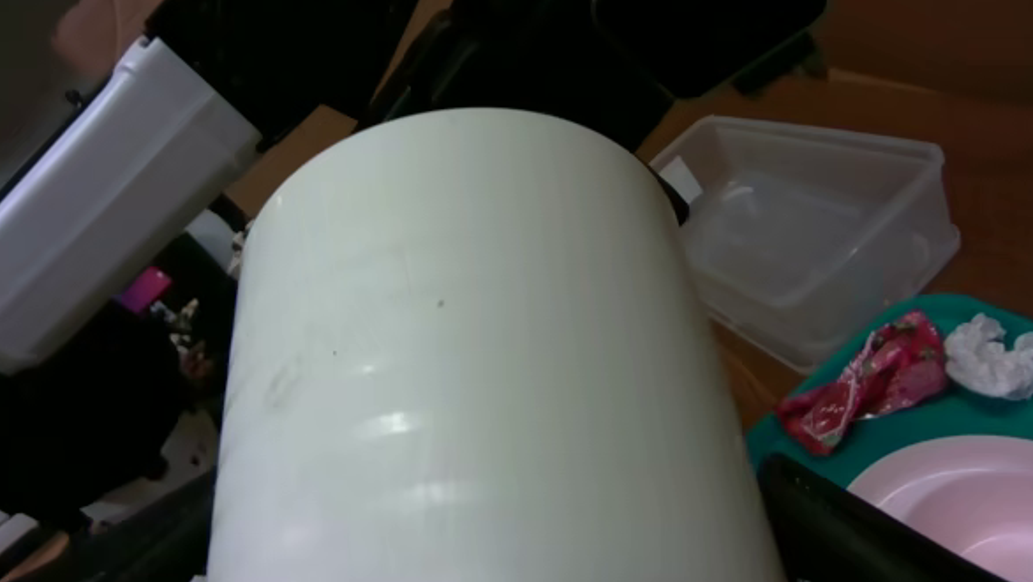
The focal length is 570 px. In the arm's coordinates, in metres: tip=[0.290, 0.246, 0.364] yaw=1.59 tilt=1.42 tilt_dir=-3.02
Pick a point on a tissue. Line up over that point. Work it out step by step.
Tissue: at (996, 371)
Going straight down, the gripper lands at: (510, 481)
Offset right in the image ≈ 0.156 m
Offset up in the image ≈ 0.212 m
Image right, in the arm's axes = (cos(yaw), sin(yaw)) = (cos(1.59), sin(1.59)) = (-0.019, 1.000)
Image up, in the arm's axes = (-sin(yaw), cos(yaw)) = (-1.000, -0.019)
Move = offset right × image right + offset up × image up = 0.156 × (-0.019, 1.000) + 0.212 × (-1.000, -0.019) = (-0.215, 0.152) m
Goal = tip + move = (0.290, 0.246) + (-0.215, 0.152) = (0.075, 0.398) m
Distance to move = √((-0.215)² + 0.152²) = 0.263 m
Lined up before the move (within 0.02 m)? 0.263 ≥ 0.02, so no
